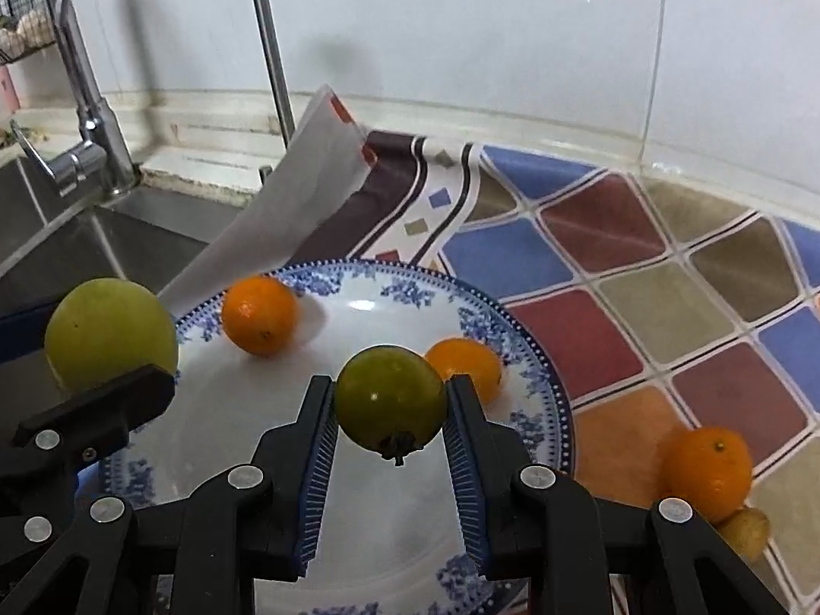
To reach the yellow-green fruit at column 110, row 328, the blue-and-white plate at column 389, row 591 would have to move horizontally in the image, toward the left.
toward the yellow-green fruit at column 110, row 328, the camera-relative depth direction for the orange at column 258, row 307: closer
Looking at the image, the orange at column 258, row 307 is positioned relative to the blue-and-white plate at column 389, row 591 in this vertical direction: up.
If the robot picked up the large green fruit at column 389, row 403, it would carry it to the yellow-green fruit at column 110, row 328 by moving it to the left in the frame.
